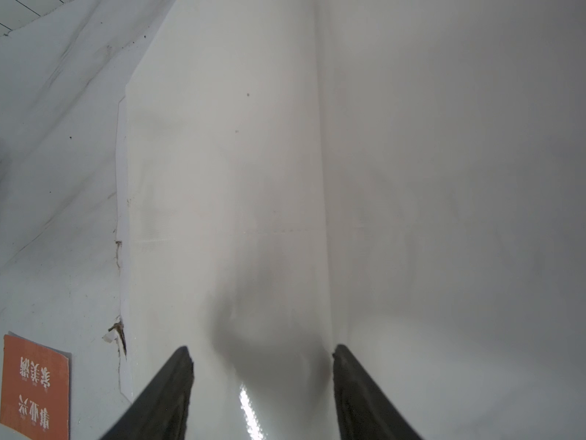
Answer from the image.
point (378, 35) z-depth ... 14 cm
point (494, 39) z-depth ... 13 cm
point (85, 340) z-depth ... 21 cm
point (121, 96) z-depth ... 21 cm
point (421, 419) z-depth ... 12 cm
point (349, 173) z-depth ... 14 cm
